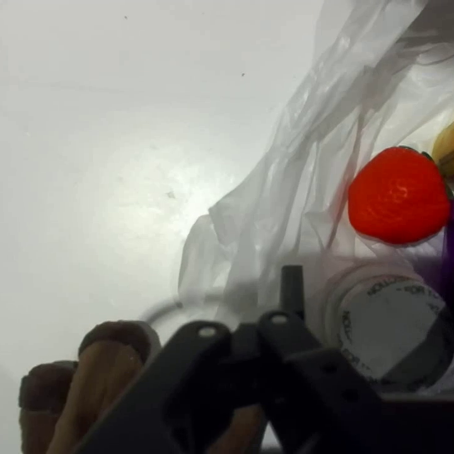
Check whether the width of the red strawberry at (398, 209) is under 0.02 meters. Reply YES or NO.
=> NO.
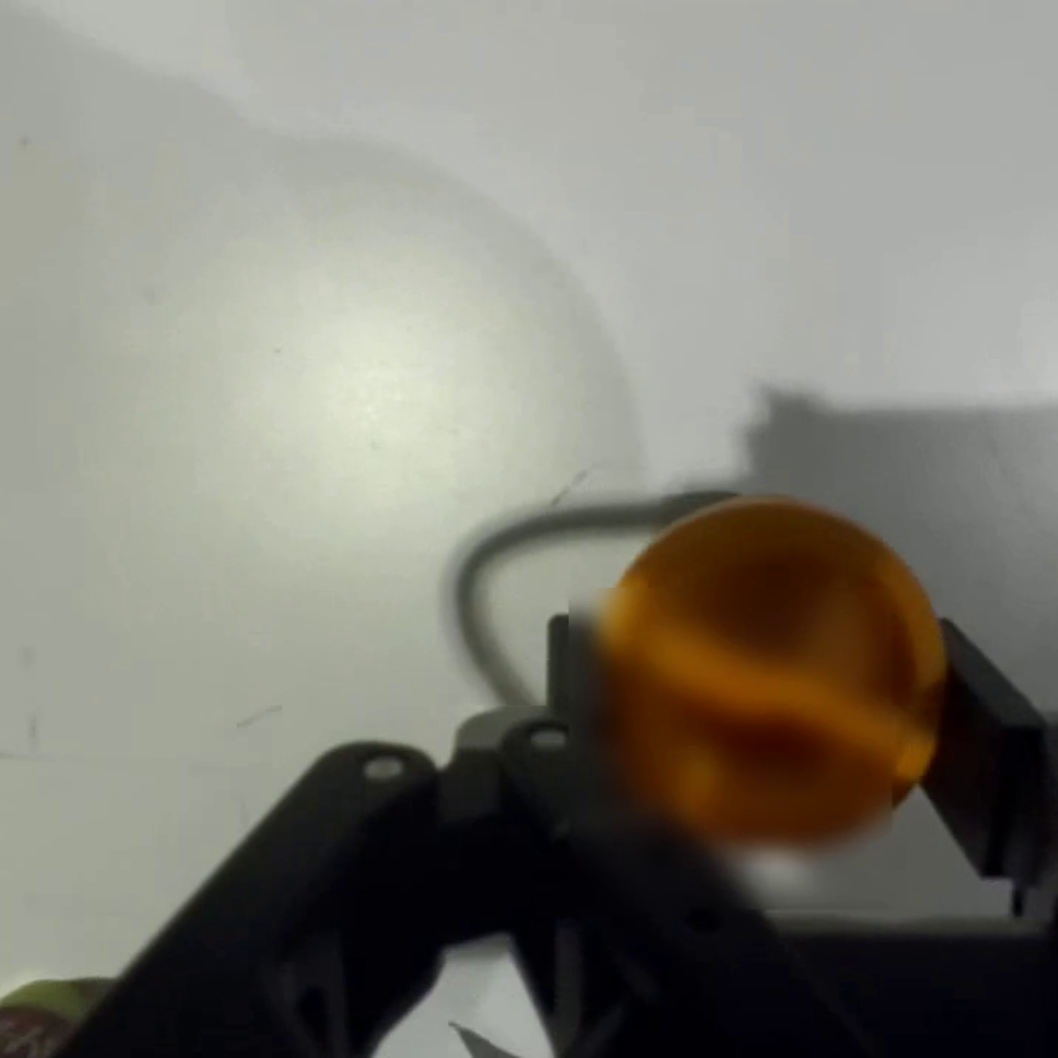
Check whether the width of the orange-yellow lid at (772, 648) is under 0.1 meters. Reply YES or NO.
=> YES.
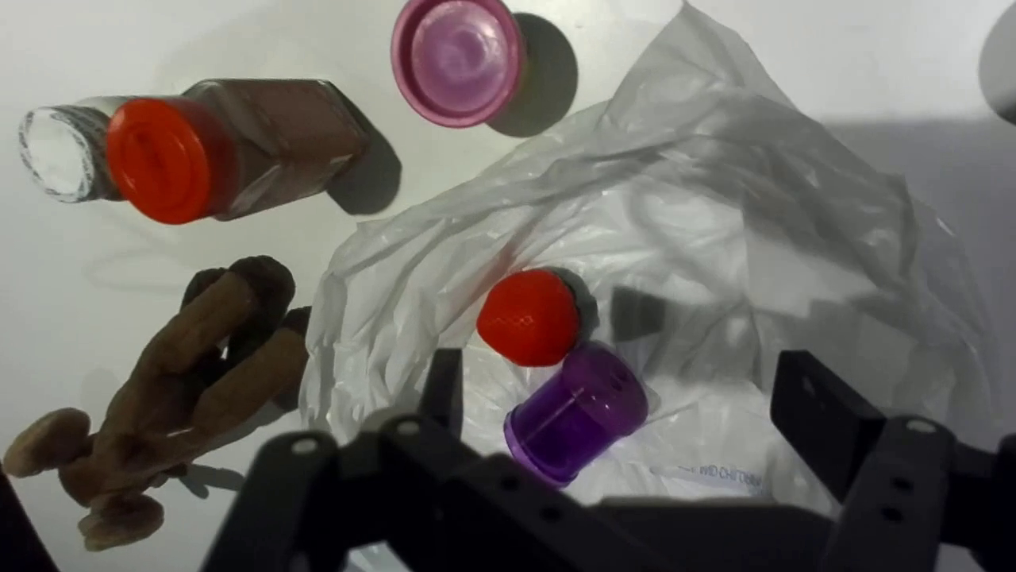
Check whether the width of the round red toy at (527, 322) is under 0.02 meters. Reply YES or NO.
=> NO.
